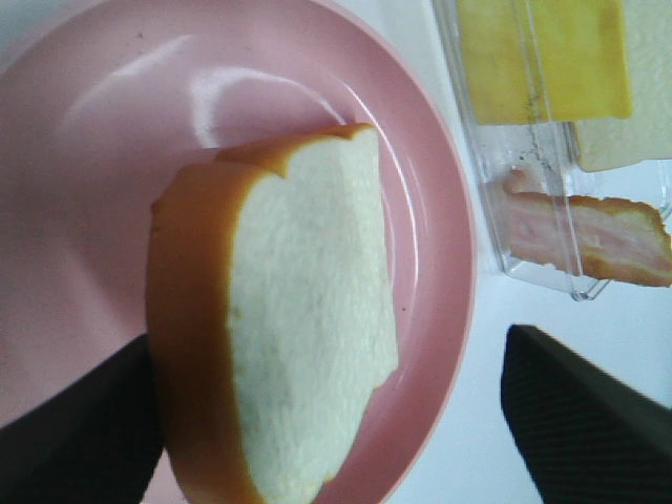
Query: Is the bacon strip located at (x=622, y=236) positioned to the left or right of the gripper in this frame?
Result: My answer: right.
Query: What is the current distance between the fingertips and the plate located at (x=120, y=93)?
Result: About 0.110 m from the plate located at (x=120, y=93).
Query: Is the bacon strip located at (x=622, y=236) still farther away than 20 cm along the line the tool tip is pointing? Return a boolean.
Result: False
